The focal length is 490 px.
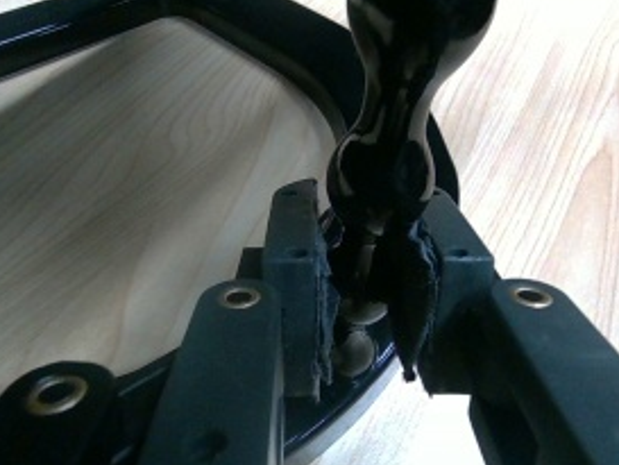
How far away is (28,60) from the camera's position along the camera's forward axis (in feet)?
0.743

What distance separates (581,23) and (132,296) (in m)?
0.286

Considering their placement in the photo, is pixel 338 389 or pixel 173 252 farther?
pixel 173 252

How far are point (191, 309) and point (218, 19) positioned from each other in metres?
0.168

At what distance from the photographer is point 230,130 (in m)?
0.204

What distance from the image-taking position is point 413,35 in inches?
2.74

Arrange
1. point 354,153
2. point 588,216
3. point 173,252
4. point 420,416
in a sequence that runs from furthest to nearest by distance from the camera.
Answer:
point 588,216 > point 173,252 > point 420,416 > point 354,153

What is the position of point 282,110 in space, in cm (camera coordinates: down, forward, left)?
(-5.3, 21.4, 1.2)

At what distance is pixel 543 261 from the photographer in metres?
0.168

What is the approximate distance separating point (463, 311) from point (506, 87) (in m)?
0.189

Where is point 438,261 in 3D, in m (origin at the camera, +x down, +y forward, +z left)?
(0.005, 0.079, -0.021)

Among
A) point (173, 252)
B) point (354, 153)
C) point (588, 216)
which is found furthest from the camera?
point (588, 216)

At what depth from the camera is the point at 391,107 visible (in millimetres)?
77

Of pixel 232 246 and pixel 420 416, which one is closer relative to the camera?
pixel 420 416

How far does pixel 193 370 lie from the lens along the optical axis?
2.40 inches

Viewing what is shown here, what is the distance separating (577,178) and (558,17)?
14.1 centimetres

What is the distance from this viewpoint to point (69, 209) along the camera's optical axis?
0.172 meters

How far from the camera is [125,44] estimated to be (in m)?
0.240

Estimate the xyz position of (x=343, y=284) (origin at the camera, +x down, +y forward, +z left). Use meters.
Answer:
(0.010, 0.096, -0.007)

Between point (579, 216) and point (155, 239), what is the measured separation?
155mm

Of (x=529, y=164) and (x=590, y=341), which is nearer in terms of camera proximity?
(x=590, y=341)

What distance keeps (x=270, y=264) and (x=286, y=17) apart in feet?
0.646

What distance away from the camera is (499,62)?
249 millimetres
